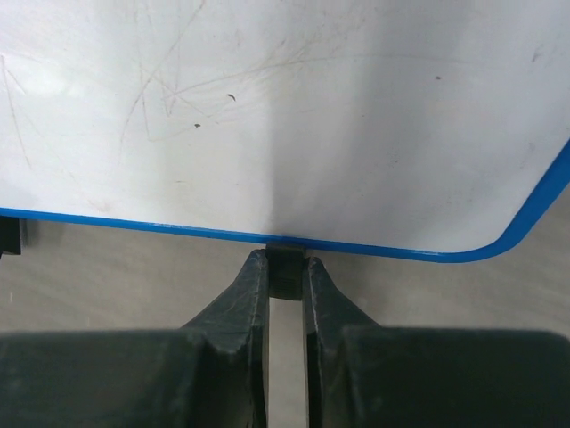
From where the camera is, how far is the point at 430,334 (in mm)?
34

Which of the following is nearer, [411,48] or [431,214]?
[411,48]

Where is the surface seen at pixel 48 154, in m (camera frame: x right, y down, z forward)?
(-0.078, -0.019, 0.128)

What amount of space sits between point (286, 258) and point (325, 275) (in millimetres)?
25

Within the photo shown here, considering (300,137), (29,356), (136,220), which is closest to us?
(29,356)

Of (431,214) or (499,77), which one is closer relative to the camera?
(499,77)

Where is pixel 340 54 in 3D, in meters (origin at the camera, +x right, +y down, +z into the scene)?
(0.013, -0.037, 0.089)

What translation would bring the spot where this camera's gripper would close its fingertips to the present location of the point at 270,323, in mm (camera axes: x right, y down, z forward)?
(-8, 30, 28)

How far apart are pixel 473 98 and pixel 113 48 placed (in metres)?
0.09

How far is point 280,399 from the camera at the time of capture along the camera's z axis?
180mm

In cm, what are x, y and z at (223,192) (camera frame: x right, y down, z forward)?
(-2.0, -0.7, 12.8)

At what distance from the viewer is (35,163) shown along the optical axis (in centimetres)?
13.3

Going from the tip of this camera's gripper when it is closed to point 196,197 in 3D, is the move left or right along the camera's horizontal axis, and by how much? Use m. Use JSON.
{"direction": "left", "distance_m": 0.031}

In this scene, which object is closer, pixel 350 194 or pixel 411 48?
pixel 411 48

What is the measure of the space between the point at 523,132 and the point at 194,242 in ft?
0.45

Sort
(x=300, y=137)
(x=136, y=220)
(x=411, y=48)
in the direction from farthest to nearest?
(x=136, y=220) > (x=300, y=137) > (x=411, y=48)

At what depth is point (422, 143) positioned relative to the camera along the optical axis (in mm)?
103

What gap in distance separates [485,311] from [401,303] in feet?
0.12

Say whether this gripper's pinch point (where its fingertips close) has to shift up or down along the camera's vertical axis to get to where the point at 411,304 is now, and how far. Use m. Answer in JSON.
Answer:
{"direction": "down", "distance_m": 0.019}

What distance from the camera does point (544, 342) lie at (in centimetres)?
3.3

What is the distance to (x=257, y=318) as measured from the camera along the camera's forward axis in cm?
8.7

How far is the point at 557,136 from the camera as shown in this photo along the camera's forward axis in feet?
0.31

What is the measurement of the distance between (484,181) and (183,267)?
0.13 m

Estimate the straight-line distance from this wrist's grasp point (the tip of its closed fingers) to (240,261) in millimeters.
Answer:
35

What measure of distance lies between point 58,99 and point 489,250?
0.14 m

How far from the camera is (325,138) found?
0.11 meters

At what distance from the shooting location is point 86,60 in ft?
0.32
